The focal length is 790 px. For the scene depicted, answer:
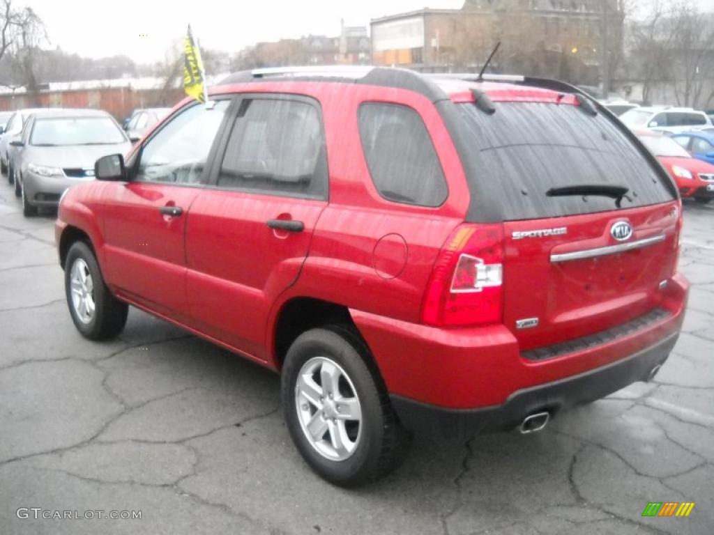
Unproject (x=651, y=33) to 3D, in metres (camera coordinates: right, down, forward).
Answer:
(17.20, -13.66, 46.41)

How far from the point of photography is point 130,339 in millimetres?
5934

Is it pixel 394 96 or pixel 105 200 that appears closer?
pixel 394 96

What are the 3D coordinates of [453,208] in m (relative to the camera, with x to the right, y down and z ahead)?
(0.38, -0.23, 3.11)

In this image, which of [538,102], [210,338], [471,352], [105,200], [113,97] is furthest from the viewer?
[113,97]

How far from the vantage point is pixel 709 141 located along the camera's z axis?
59.0ft

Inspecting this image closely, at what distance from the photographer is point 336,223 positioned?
138 inches

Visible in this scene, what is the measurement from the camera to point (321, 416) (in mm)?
3713

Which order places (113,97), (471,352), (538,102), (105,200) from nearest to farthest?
(471,352) → (538,102) → (105,200) → (113,97)

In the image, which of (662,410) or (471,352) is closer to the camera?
(471,352)

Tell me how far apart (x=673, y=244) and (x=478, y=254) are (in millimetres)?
1340

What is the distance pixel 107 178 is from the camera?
16.8 ft

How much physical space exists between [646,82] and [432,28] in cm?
1878

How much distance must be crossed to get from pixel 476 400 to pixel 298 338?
102 centimetres

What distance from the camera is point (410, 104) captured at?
339cm

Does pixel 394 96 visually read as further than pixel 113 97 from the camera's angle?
No

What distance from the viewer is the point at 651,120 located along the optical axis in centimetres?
2362

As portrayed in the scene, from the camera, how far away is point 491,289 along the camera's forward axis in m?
3.05

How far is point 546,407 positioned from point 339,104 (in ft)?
5.40

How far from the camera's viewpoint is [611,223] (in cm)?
340

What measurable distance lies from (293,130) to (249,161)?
14.9 inches

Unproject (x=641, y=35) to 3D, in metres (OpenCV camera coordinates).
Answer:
(16.48, -13.41, 45.97)

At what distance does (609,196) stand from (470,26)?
119ft
